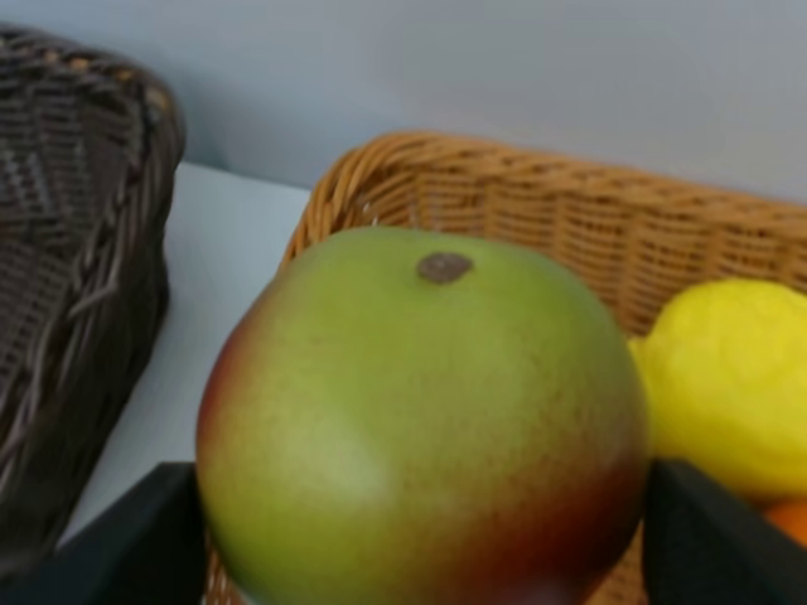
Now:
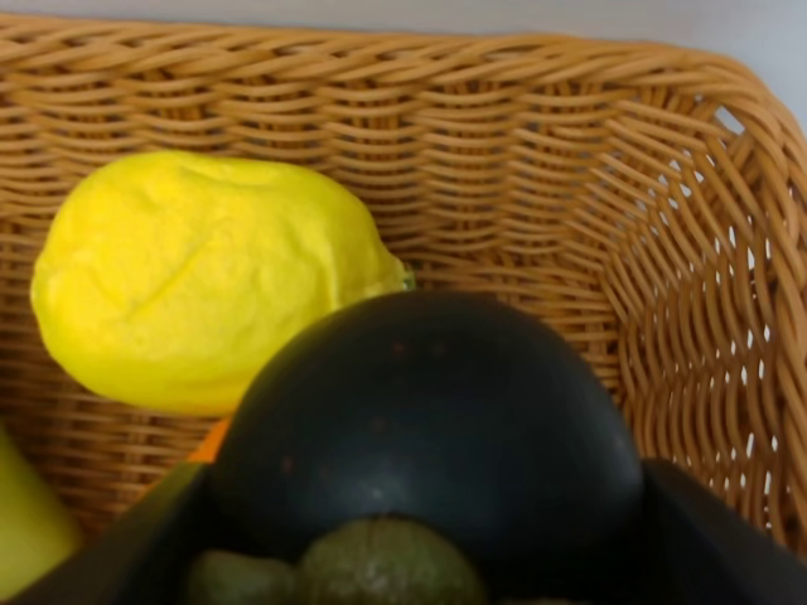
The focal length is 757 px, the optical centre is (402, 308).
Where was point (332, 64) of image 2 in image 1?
out of view
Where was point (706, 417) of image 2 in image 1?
out of view
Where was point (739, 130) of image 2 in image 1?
out of view
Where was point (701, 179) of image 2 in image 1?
out of view
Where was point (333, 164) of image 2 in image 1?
out of view
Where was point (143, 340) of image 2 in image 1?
[747, 411]
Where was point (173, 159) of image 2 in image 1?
[773, 291]
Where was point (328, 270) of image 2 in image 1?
out of view
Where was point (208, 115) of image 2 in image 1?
[768, 266]
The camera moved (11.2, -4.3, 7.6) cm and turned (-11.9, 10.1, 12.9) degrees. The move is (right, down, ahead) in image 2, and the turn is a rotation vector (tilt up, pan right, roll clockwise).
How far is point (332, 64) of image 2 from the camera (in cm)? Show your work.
Same point in image 1: out of view, so can't triangulate
Depth by eye ~ 17.2 cm
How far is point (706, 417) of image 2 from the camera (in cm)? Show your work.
Same point in image 1: out of view, so can't triangulate
Depth by eye ~ 18.1 cm
